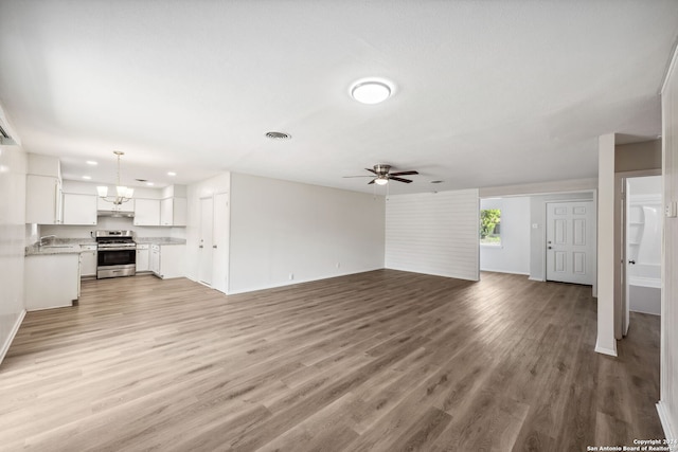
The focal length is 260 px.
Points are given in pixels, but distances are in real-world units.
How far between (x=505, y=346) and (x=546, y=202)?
5916 millimetres

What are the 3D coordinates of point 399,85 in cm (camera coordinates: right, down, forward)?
(47, -109, 204)

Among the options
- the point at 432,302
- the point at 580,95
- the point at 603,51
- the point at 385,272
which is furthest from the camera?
the point at 385,272

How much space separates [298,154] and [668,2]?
11.5ft

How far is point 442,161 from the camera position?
439 centimetres

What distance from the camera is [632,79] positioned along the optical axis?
6.40 ft

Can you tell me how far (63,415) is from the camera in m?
1.94

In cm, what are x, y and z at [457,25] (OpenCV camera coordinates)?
(64, -108, 143)

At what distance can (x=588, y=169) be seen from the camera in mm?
4844

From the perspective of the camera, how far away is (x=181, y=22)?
143cm

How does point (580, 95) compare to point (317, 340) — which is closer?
point (580, 95)

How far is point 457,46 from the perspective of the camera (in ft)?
5.20

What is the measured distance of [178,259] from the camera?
719 cm

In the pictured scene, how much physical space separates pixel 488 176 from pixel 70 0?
613 cm

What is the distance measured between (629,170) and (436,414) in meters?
4.01

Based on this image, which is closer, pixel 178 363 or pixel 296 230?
pixel 178 363

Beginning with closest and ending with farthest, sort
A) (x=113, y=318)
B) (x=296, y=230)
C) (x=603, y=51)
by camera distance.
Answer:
(x=603, y=51) < (x=113, y=318) < (x=296, y=230)

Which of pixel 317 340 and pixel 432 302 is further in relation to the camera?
pixel 432 302

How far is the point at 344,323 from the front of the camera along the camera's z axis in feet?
12.8

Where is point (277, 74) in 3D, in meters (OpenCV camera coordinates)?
(-0.45, -1.10, 1.91)

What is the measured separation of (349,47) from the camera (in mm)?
1610

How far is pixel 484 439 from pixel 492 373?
98 cm

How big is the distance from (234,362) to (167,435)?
0.97 meters
